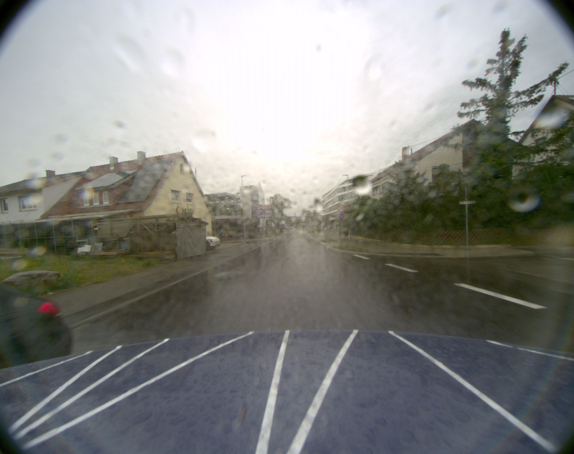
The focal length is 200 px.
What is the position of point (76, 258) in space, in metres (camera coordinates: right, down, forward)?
(-11.35, 1.58, 10.83)

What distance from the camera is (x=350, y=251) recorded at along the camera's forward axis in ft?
42.4

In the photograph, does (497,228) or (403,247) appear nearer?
(497,228)

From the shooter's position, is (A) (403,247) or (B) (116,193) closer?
(A) (403,247)

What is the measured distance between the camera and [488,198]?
1122 cm

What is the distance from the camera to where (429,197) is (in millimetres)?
11471

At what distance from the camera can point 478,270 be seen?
403 inches

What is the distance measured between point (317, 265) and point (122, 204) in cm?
1724

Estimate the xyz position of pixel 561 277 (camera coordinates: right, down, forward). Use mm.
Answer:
(7966, 1417, 5882)

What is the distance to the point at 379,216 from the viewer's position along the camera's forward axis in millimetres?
14171

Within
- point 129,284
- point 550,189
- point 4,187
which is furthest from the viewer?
point 4,187

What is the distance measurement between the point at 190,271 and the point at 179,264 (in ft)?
7.30

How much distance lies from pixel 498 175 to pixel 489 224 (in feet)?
9.97

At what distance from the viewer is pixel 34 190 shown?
18.8 meters

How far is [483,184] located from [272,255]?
1299 centimetres

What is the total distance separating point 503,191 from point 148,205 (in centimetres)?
2212

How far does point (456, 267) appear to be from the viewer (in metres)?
10.5

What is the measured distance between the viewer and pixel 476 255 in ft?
32.2

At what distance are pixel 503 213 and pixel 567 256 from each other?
3.33 meters

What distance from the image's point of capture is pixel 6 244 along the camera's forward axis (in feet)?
48.3

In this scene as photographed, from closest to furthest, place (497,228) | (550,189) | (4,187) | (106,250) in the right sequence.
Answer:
(550,189), (497,228), (106,250), (4,187)

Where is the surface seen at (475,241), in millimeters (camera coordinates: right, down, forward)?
(9653, 654, 10381)

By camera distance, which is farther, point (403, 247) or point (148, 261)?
point (403, 247)
